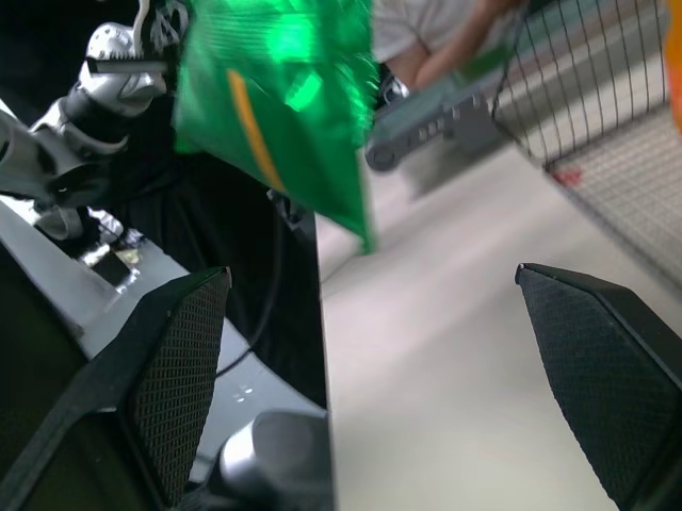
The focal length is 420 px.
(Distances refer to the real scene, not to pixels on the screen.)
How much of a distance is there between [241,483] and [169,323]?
14.08 inches

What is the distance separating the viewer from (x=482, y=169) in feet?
1.422

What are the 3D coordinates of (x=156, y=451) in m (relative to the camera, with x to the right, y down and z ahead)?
(-0.027, 0.029, 0.062)

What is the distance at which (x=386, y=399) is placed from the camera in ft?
0.921

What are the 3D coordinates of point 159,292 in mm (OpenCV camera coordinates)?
(-34, 7, 79)

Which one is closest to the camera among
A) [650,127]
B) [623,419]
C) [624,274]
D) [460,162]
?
[623,419]

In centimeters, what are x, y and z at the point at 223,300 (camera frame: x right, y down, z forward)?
(-2.6, 1.0, 9.6)

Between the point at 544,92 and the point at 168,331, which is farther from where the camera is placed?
the point at 544,92

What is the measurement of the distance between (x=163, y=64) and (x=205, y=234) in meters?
0.587

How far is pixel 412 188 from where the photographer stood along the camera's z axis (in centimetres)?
48.7

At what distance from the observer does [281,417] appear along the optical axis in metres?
0.411

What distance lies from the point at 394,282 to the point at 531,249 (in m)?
0.116

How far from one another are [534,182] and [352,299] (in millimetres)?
191

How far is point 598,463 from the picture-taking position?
2.88 inches

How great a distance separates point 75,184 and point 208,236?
19.62 inches

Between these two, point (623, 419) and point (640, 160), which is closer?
point (623, 419)

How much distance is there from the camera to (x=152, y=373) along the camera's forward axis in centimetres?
6.2

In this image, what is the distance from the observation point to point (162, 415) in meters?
0.064

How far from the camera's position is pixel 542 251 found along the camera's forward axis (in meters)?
0.301

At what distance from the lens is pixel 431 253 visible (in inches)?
14.82

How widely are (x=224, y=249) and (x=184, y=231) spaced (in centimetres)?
8.6

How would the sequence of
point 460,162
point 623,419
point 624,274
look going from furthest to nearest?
point 460,162 > point 624,274 > point 623,419

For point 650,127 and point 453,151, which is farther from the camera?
point 453,151
